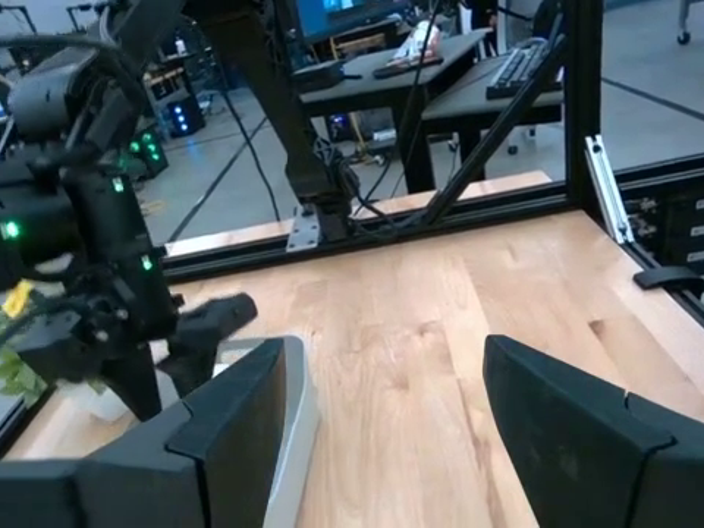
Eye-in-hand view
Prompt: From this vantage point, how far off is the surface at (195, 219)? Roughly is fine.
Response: Roughly 373 centimetres

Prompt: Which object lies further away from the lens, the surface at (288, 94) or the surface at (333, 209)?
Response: The surface at (333, 209)

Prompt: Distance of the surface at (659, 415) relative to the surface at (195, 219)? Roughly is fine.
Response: Roughly 390 centimetres

